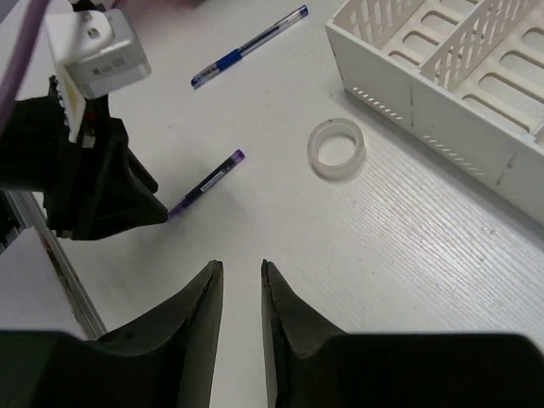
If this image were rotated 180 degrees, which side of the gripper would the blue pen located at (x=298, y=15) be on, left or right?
left
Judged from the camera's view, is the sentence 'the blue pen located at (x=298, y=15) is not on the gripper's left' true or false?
true
